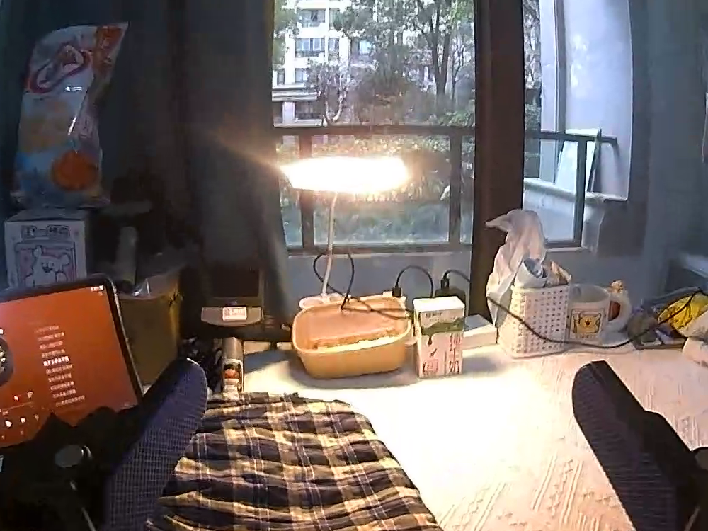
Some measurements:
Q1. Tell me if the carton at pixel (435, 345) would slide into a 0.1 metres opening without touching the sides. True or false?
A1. True

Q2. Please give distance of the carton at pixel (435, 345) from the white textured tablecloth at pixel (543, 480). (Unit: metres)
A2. It's about 0.249 metres.

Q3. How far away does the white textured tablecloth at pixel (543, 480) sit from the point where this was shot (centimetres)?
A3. Depth: 36.9 centimetres.

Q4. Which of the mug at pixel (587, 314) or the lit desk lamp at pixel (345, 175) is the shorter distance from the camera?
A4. The lit desk lamp, it seems.

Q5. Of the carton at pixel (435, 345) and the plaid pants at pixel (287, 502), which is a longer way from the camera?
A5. The more distant is the carton.

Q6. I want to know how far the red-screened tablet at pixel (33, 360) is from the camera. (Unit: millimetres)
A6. About 345 millimetres.

